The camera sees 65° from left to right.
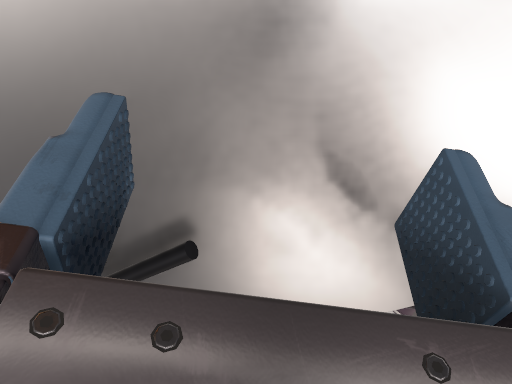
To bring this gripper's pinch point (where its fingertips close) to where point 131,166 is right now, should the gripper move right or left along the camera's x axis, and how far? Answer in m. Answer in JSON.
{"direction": "left", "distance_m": 0.047}

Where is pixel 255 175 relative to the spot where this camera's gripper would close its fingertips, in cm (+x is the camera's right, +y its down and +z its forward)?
(-0.8, -0.6, 21.1)

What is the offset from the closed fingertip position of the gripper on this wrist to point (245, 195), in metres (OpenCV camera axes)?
(-0.017, 0.011, 0.229)

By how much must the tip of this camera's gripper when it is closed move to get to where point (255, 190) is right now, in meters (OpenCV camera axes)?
(-0.008, 0.007, 0.223)

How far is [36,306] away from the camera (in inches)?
2.39

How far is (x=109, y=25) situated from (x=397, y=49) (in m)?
0.186

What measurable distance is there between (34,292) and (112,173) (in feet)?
0.168

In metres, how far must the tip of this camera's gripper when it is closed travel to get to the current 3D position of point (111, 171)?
0.052

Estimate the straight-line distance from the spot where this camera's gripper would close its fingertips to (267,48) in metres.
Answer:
0.156

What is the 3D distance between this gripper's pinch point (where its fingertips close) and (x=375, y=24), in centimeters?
16.3

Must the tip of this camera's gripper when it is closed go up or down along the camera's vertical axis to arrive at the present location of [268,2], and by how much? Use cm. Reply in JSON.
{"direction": "up", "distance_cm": 10.7}

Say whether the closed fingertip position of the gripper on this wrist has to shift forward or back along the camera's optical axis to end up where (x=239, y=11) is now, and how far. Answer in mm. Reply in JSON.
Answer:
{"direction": "forward", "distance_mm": 115}

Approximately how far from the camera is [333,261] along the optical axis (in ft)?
1.378

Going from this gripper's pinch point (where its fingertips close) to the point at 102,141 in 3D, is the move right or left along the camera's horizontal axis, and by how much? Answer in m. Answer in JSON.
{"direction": "left", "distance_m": 0.045}

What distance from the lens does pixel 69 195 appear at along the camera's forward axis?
0.085 metres

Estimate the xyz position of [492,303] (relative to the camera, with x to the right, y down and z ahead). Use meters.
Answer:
(0.053, 0.025, 0.090)

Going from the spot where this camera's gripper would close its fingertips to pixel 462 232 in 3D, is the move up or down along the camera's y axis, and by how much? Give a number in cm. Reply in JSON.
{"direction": "down", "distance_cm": 1.9}

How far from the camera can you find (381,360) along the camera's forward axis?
63mm

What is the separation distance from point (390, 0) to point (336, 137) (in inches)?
4.05

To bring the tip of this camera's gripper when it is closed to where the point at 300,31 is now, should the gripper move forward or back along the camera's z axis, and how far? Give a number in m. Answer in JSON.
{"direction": "forward", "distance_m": 0.121}
